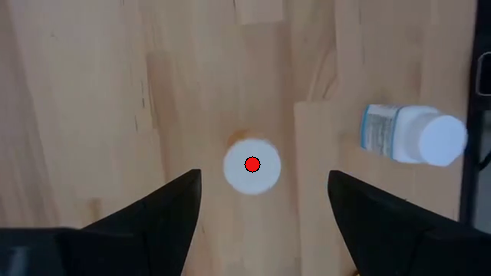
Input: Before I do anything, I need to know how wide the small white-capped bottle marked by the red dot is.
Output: roughly 4.7 cm
